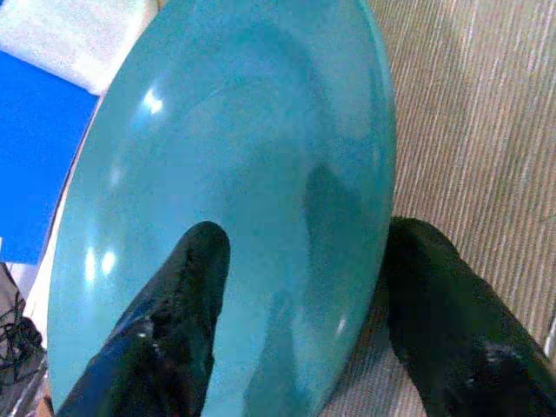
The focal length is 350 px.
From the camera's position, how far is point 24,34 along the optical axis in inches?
9.72

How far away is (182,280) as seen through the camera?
0.072m

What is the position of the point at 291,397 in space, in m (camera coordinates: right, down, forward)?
(0.003, 0.049, 0.089)

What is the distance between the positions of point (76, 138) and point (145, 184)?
203 millimetres

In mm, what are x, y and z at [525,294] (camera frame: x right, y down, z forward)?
(54, 20, 77)

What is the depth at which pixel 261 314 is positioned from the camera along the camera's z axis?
0.120m

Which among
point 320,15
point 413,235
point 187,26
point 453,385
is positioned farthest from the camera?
point 187,26

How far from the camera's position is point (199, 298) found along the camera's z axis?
2.84 inches

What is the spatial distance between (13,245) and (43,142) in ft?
0.354

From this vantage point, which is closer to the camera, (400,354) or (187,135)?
(400,354)

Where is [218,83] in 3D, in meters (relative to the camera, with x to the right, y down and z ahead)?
(-0.030, -0.060, 0.177)

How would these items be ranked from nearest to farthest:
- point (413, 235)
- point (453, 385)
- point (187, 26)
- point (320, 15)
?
point (453, 385) → point (413, 235) → point (320, 15) → point (187, 26)

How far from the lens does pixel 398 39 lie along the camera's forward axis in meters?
0.116

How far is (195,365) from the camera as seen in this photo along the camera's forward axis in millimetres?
67

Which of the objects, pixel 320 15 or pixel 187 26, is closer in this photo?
pixel 320 15

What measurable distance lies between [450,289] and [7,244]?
1.342 feet

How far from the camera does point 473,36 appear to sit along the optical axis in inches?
4.00

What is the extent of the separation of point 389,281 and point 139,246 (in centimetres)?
15.0

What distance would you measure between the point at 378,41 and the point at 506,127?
0.043 meters

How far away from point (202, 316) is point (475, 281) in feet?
0.188

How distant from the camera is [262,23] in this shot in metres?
0.145

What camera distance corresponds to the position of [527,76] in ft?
0.293
